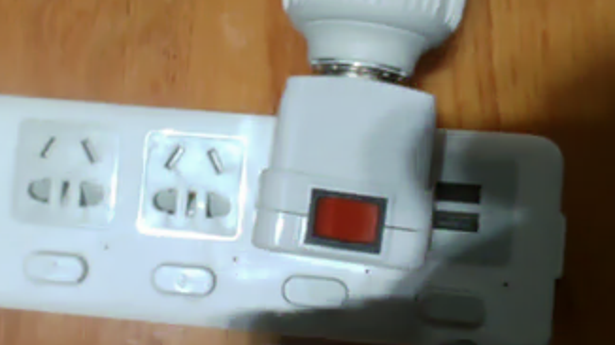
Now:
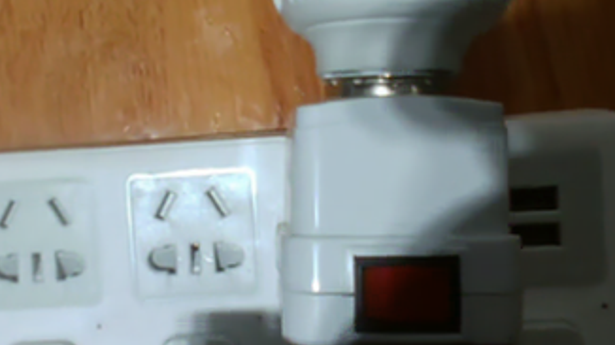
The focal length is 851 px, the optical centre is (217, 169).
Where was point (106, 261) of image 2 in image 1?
[121, 195]
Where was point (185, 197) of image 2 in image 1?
[191, 153]
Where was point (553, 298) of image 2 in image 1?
[468, 274]
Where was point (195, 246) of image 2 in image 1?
[192, 193]
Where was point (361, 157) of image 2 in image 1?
[328, 118]
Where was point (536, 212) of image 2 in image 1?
[463, 203]
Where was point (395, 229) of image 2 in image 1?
[346, 173]
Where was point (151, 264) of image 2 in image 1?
[155, 204]
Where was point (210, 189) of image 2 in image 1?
[211, 150]
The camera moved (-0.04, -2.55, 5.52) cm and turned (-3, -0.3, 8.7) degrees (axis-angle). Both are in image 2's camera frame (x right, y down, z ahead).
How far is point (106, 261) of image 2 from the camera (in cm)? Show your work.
Same point in image 1: (121, 195)
Lens distortion: small
Without the rotation = (121, 195) rotated by (3, 0.3, -8.7) degrees = (127, 164)
Shift in y = 164 − 261 = -97 px
Pixels from centre = 164 − 169 = -5 px
Depth = (focal length × move down − pixels from centre × move ahead) / shift = (851 × (-2.55) − (-5) × 5.52) / (-97) = (-2170.05 − (-27.6)) / (-97) = -2142.45 / (-97) = 22.1 cm
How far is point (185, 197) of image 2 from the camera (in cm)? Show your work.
Same point in image 1: (191, 153)
Lens distortion: small
Without the rotation = (191, 153) rotated by (3, 0.3, -8.7) degrees = (190, 112)
Shift in y = 112 − 197 = -85 px
Pixels from centre = 112 − 169 = -57 px
Depth = (focal length × move down − pixels from centre × move ahead) / shift = (851 × (-2.55) − (-57) × 5.52) / (-85) = (-2170.05 − (-314.64)) / (-85) = -1855.41 / (-85) = 21.8 cm
